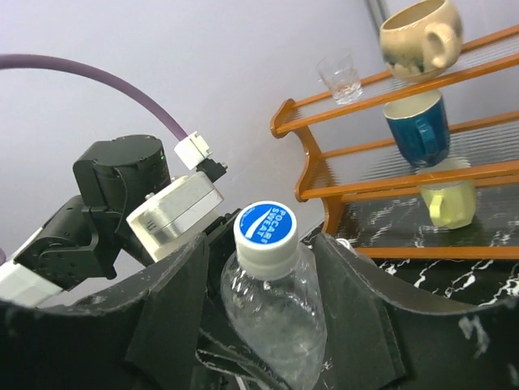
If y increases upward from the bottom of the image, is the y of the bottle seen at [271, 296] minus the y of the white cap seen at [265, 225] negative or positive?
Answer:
negative
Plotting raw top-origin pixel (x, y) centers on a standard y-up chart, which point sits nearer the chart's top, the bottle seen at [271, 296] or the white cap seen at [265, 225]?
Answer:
the bottle
